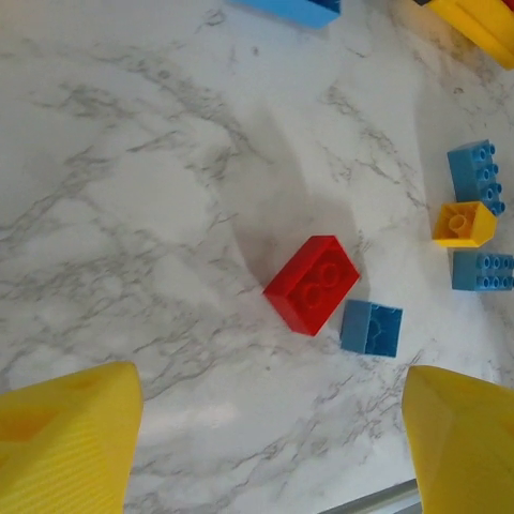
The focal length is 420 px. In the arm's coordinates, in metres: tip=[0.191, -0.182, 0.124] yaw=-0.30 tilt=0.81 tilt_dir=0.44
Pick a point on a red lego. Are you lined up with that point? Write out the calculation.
Red lego: pixel (313, 283)
Spot straight below the gripper: (117, 318)
Offset right in the image ≈ 0.097 m
Offset up in the image ≈ 0.013 m
Image right, in the arm's axes = (cos(yaw), sin(yaw)) = (cos(-0.30), sin(-0.30)) = (0.955, -0.296)
Image up, in the arm's axes = (-sin(yaw), cos(yaw)) = (0.296, 0.955)
Move = offset right * image right + offset up * image up = 0.097 * (0.955, -0.296) + 0.013 * (0.296, 0.955) = (0.096, -0.016) m
New position = tip + move = (0.191, -0.182) + (0.096, -0.016) = (0.287, -0.198) m
Distance to move = sqrt(0.096^2 + (-0.016)^2) = 0.097 m
Lined up (within 0.02 m)? 0.097 >= 0.02, so no
